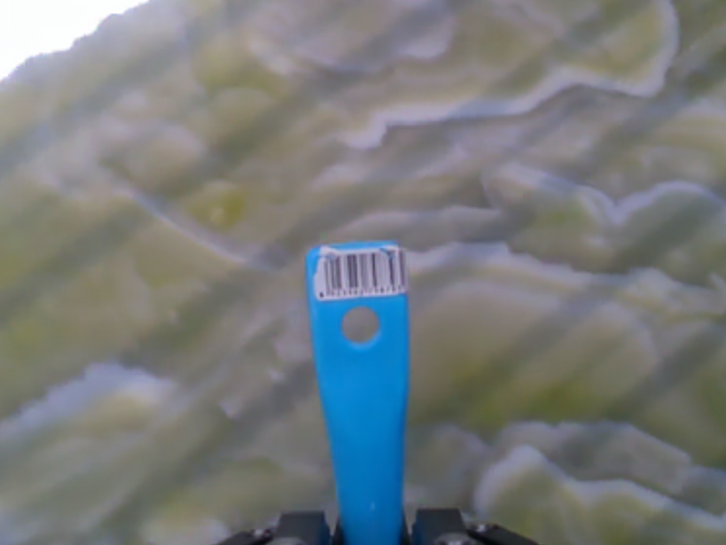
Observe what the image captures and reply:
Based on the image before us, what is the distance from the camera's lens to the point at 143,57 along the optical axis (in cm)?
31.5

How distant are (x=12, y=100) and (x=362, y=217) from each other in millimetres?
126

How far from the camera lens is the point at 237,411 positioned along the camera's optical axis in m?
0.304

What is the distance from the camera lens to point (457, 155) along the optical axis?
32.5cm

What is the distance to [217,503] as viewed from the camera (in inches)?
11.81

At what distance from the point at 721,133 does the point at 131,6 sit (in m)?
0.225

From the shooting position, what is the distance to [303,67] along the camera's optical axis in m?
0.322

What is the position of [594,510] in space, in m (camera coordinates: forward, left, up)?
(0.315, -0.083, -0.086)

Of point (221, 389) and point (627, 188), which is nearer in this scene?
point (221, 389)

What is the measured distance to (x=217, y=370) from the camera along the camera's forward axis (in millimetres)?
305

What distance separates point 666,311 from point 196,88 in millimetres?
191

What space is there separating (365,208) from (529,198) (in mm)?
62

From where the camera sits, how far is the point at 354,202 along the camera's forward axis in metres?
0.318

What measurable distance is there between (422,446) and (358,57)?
5.62 inches

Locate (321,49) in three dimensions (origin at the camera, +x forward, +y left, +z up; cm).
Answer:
(32.4, 1.5, 8.1)

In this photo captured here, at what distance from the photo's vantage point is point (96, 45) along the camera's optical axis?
31.3 cm

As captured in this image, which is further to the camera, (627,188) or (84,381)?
(627,188)

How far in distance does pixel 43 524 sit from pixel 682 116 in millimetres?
272

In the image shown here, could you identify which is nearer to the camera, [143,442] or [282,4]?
[143,442]

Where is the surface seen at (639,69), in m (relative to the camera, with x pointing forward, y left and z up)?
(0.338, -0.106, 0.078)

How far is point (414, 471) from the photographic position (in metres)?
0.309
